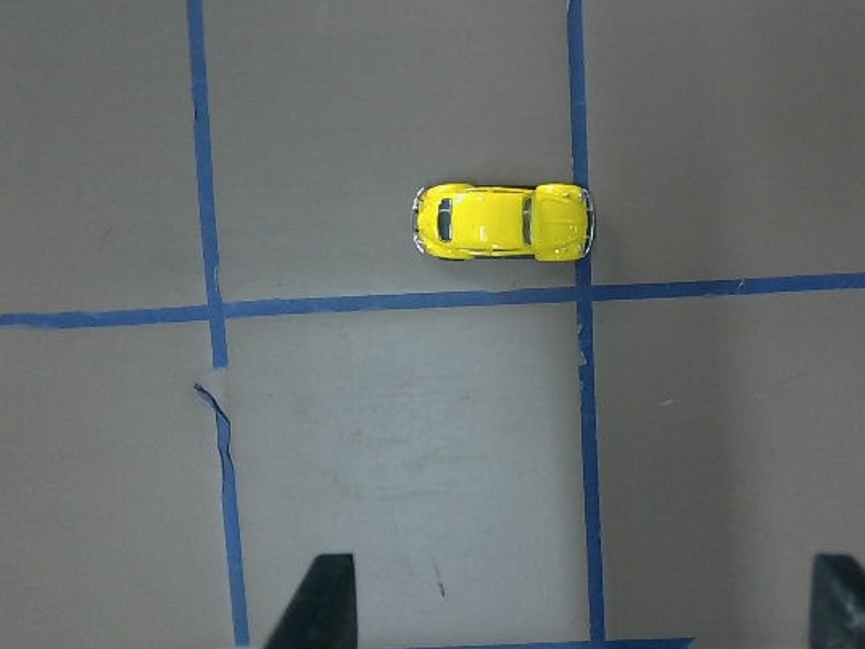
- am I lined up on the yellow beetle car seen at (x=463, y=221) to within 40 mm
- no
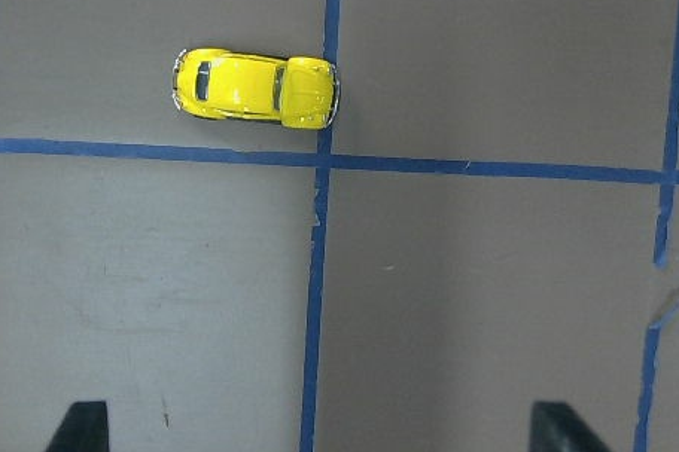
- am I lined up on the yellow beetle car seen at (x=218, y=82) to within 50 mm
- no
